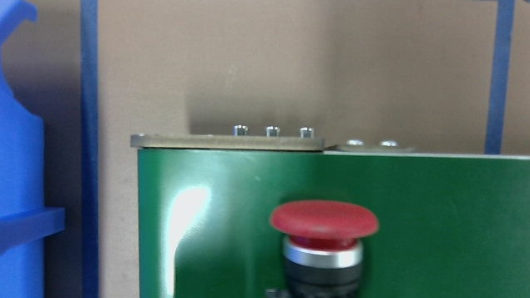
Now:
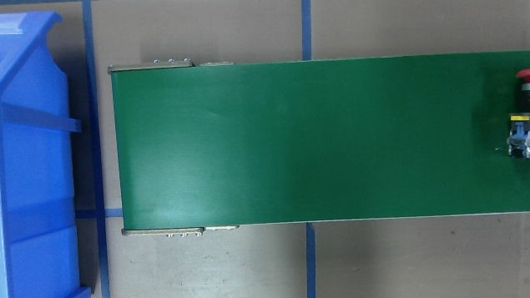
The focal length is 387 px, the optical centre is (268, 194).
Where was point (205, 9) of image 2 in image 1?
[316, 16]
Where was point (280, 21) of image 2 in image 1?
[452, 50]
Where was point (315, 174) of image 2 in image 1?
out of view
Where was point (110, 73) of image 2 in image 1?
[137, 147]
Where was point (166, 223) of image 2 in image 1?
out of view
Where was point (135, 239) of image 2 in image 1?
out of view
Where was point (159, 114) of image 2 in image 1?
[241, 247]
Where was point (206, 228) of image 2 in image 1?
out of view
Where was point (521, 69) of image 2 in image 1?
out of view
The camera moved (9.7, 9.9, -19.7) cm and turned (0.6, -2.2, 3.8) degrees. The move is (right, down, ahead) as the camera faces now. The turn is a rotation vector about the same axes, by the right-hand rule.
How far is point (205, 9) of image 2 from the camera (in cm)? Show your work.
In image 1: (316, 16)
Lens distortion: small
Without the rotation = (316, 16) rotated by (-0.6, 2.2, -3.8) degrees = (319, 17)
Shift in x = 319 − 205 = 114 px
Pixels from centre = 319 − 268 = 51 px
Depth = (focal length × move right − pixels from centre × move ahead) ÷ shift = (387 × 9.7 − 51 × (-19.7)) ÷ 114 = (3753.9 − (-1004.7)) ÷ 114 = 4758.6 ÷ 114 = 41.7 cm
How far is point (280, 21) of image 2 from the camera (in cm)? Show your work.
In image 1: (452, 50)
Lens distortion: small
Without the rotation = (452, 50) rotated by (-0.6, 2.2, -3.8) degrees = (460, 39)
Shift in x = 460 − 280 = 180 px
Pixels from centre = 460 − 268 = 192 px
Depth = (focal length × move right − pixels from centre × move ahead) ÷ shift = (387 × 9.7 − 192 × (-19.7)) ÷ 180 = (3753.9 − (-3782.4)) ÷ 180 = 7536.3 ÷ 180 = 41.9 cm
